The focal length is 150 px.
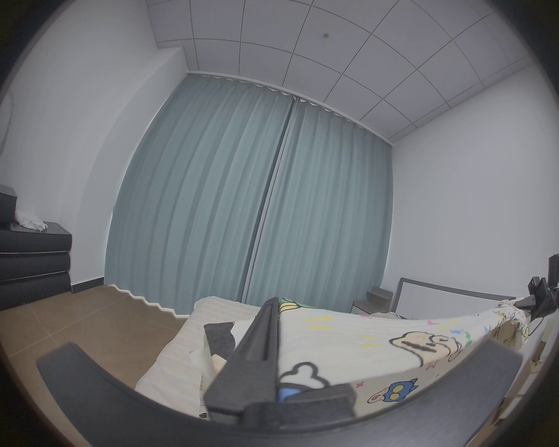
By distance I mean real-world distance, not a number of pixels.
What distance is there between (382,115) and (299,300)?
8.601ft

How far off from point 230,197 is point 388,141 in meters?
2.588

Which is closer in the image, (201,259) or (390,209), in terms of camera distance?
(201,259)

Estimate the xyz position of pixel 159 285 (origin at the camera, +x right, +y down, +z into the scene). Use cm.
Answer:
(-121.6, 62.9, 122.3)

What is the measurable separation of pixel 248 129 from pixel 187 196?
0.983m

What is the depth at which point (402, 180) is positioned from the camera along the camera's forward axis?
1.729 m

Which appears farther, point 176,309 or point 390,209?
point 390,209

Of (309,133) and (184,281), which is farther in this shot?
(309,133)

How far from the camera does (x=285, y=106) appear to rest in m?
1.643

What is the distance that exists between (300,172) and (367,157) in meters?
1.113

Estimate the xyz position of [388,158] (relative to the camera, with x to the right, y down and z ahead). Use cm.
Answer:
(174.8, -103.4, 195.9)

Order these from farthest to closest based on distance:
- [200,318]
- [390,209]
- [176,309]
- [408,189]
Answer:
[390,209]
[408,189]
[176,309]
[200,318]

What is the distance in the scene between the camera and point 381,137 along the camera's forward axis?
1.938 metres

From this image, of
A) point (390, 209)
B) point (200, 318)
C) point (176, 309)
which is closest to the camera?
point (200, 318)

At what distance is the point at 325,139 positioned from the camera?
1.715 m

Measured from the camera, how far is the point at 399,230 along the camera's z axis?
65.48 inches

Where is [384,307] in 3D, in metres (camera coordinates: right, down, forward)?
(1.287, 1.032, 1.460)

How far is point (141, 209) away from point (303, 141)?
1947mm

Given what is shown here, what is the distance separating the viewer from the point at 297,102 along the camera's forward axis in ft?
5.561

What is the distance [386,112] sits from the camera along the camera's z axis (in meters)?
1.489

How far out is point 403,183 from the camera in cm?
170.7

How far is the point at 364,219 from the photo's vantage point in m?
1.720

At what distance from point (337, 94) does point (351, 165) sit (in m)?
0.977
